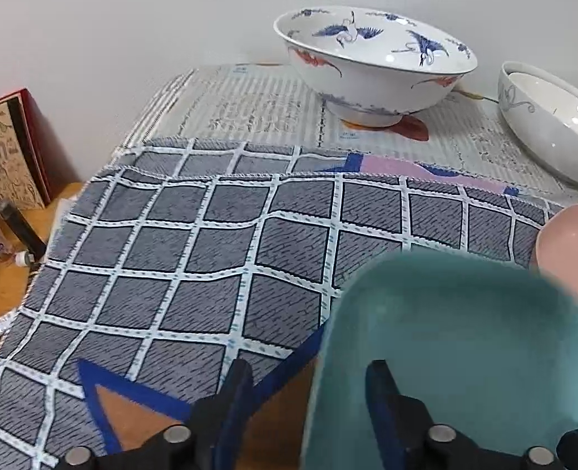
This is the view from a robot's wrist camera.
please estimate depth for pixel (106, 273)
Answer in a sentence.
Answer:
Pixel (106, 273) sits 0.18 m from the camera.
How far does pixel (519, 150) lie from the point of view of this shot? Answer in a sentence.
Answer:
The estimated depth of pixel (519, 150) from the camera is 0.30 m.
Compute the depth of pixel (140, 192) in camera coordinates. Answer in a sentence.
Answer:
The picture puts pixel (140, 192) at a depth of 0.23 m.
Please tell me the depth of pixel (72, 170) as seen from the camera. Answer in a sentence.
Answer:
Looking through the camera, pixel (72, 170) is about 0.52 m away.
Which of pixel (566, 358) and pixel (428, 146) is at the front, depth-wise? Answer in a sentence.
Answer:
Depth-wise, of pixel (566, 358) and pixel (428, 146), the nearer is pixel (566, 358).
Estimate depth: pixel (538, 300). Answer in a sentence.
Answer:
Along the camera's viewing axis, pixel (538, 300) is 0.13 m out.
